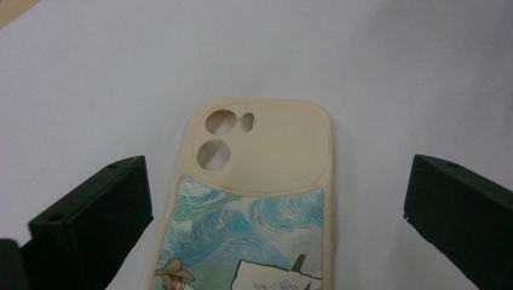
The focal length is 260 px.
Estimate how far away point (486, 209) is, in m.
0.062
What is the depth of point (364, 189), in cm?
13.8
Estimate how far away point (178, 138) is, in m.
0.163
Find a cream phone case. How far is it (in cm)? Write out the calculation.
Pixel: (266, 181)
Edges: (173, 193), (333, 193)
Size in pixels = 333 - 173 = 160 px
Real size ≈ 8.0 cm
Depth = focal length * real size / size in pixels = 260 * 8.0 / 160 = 13.0 cm
